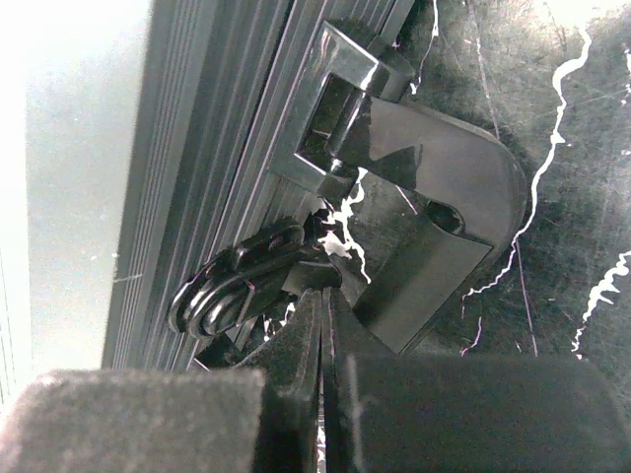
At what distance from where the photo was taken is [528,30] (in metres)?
0.107

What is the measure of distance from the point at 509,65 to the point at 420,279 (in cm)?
6.3

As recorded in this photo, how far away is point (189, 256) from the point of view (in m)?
0.104

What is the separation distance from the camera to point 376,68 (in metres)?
0.085

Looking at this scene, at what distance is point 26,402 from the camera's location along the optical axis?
3.3cm

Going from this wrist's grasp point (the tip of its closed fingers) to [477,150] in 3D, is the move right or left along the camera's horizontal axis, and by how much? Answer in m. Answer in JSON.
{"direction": "right", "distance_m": 0.041}

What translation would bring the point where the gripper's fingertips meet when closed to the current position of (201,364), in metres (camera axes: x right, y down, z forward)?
(-0.038, 0.027, 0.006)

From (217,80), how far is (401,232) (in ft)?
0.302

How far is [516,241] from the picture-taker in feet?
0.416

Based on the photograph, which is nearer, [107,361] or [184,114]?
[184,114]

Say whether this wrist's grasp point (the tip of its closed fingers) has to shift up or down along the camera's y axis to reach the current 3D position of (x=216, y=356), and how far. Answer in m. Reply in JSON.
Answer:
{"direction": "down", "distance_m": 0.025}

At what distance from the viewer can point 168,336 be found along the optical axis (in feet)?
0.412

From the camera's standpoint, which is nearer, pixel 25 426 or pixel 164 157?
pixel 25 426

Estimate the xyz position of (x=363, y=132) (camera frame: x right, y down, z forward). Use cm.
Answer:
(1.1, -2.3, 9.5)

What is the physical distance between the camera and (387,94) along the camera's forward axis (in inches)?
3.50

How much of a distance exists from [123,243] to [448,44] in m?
0.099

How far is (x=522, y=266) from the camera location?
0.128 m

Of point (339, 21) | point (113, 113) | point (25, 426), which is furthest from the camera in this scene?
point (339, 21)

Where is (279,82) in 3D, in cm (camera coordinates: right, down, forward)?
(-0.7, -3.1, 8.5)

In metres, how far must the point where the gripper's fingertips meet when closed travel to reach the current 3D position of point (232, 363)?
0.042

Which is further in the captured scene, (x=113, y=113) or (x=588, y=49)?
(x=588, y=49)

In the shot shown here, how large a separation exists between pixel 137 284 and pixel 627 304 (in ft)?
0.418

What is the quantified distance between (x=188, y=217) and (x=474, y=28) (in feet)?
0.294

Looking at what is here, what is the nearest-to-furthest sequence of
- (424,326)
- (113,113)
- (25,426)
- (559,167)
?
1. (25,426)
2. (113,113)
3. (559,167)
4. (424,326)

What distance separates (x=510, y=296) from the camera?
0.438 ft

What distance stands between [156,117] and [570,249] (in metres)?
0.112

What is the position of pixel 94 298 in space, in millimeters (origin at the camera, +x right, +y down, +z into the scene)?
(-45, 13, 88)
